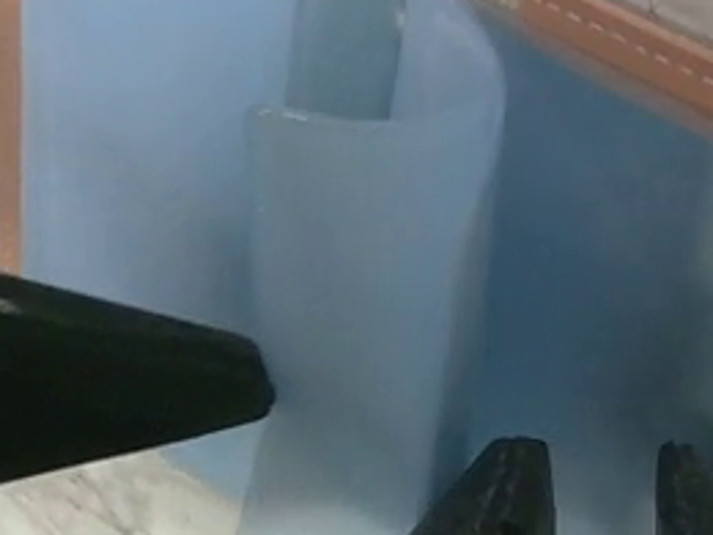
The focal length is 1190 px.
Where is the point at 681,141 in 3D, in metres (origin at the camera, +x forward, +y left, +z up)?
(0.134, -0.037, 0.015)

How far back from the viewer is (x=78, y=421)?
0.154 m

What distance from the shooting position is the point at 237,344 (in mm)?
154

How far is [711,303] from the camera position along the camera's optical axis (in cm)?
13.7

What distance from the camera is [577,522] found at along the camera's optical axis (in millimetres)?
163

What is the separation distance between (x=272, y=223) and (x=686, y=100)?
5.8 cm

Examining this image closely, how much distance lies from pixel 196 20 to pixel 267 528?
0.077 m

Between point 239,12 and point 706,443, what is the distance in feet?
0.263

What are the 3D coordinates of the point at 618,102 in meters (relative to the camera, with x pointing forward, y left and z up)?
(0.138, -0.031, 0.020)

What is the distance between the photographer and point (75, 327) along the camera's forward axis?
14.3 cm

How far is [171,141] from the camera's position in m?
0.176

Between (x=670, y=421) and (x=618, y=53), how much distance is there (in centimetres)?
4.6

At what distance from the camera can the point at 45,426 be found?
153 mm

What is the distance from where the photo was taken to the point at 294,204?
161 mm

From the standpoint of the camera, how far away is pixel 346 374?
0.558 ft

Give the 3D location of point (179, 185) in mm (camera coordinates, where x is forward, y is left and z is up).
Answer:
(178, 24, 11)

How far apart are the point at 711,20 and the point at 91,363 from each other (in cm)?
8.1

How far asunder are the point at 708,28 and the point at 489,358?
5.6 centimetres
